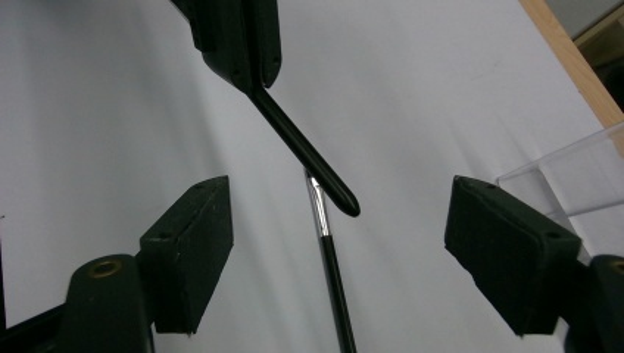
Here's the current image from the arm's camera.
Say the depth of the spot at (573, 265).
about 2.7 in
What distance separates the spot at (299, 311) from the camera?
about 7.3 in
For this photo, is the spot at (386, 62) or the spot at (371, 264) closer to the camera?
the spot at (371, 264)
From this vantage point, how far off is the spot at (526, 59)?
about 13.3 in
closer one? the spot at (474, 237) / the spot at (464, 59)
the spot at (474, 237)
